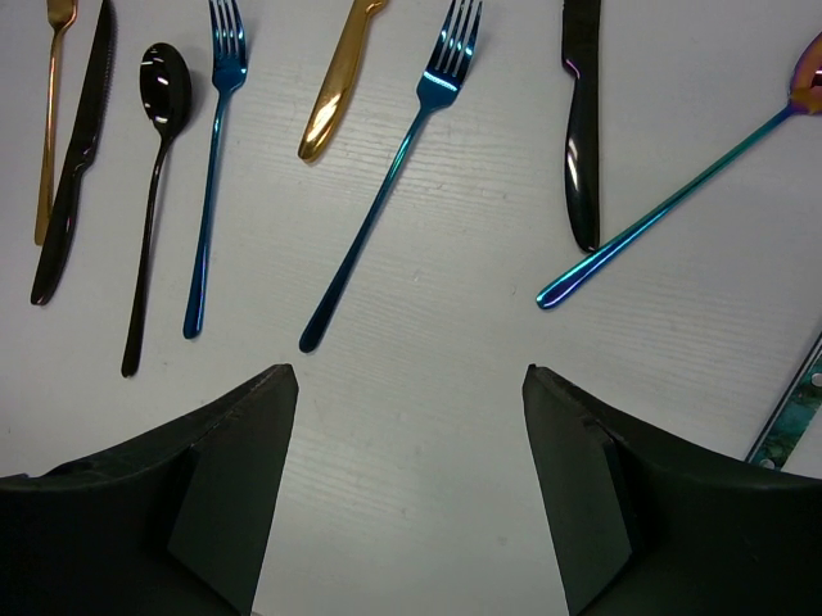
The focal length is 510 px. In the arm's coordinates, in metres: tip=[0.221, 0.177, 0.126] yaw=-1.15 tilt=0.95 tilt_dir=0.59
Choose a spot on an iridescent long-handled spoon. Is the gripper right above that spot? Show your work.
Iridescent long-handled spoon: pixel (681, 193)
Spot straight below the gripper: (464, 361)
Offset right in the image ≈ 0.110 m
Offset up in the image ≈ 0.083 m
Image right, in the arm's axes = (cos(yaw), sin(yaw)) = (cos(-1.15), sin(-1.15)) = (0.408, -0.913)
Image up, in the arm's axes = (-sin(yaw), cos(yaw)) = (0.913, 0.408)
Move = offset right · image right + offset up · image up = 0.110 · (0.408, -0.913) + 0.083 · (0.913, 0.408) = (0.121, -0.067) m
Goal = tip + move = (0.221, 0.177) + (0.121, -0.067) = (0.342, 0.110) m
Length of the move = √(0.121² + (-0.067)²) = 0.138 m
Lined up (within 0.02 m)? 0.138 ≥ 0.02, so no
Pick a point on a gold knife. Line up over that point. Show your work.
Gold knife: pixel (335, 84)
Spot straight below the gripper: (464, 361)
Offset right in the image ≈ -0.072 m
Offset up in the image ≈ 0.163 m
Image right, in the arm's axes = (cos(yaw), sin(yaw)) = (cos(-1.15), sin(-1.15)) = (0.408, -0.913)
Image up, in the arm's axes = (-sin(yaw), cos(yaw)) = (0.913, 0.408)
Move = offset right · image right + offset up · image up = -0.072 · (0.408, -0.913) + 0.163 · (0.913, 0.408) = (0.119, 0.132) m
Goal = tip + move = (0.221, 0.177) + (0.119, 0.132) = (0.340, 0.309) m
Length of the move = √(0.119² + 0.132²) = 0.178 m
Lined up already (within 0.02 m)? 0.178 ≥ 0.02, so no
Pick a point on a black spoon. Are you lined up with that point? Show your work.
Black spoon: pixel (152, 198)
Spot straight below the gripper: (464, 361)
Offset right in the image ≈ -0.197 m
Offset up in the image ≈ 0.103 m
Image right, in the arm's axes = (cos(yaw), sin(yaw)) = (cos(-1.15), sin(-1.15)) = (0.408, -0.913)
Image up, in the arm's axes = (-sin(yaw), cos(yaw)) = (0.913, 0.408)
Move = offset right · image right + offset up · image up = -0.197 · (0.408, -0.913) + 0.103 · (0.913, 0.408) = (0.014, 0.222) m
Goal = tip + move = (0.221, 0.177) + (0.014, 0.222) = (0.235, 0.399) m
Length of the move = √(0.014² + 0.222²) = 0.222 m
Lined up (within 0.02 m)? 0.222 ≥ 0.02, so no
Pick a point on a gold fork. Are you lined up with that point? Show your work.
Gold fork: pixel (50, 116)
Spot straight below the gripper: (464, 361)
Offset right in the image ≈ -0.283 m
Offset up in the image ≈ 0.168 m
Image right, in the arm's axes = (cos(yaw), sin(yaw)) = (cos(-1.15), sin(-1.15)) = (0.408, -0.913)
Image up, in the arm's axes = (-sin(yaw), cos(yaw)) = (0.913, 0.408)
Move = offset right · image right + offset up · image up = -0.283 · (0.408, -0.913) + 0.168 · (0.913, 0.408) = (0.038, 0.327) m
Goal = tip + move = (0.221, 0.177) + (0.038, 0.327) = (0.259, 0.504) m
Length of the move = √(0.038² + 0.327²) = 0.329 m
Lined up (within 0.02 m)? 0.329 ≥ 0.02, so no
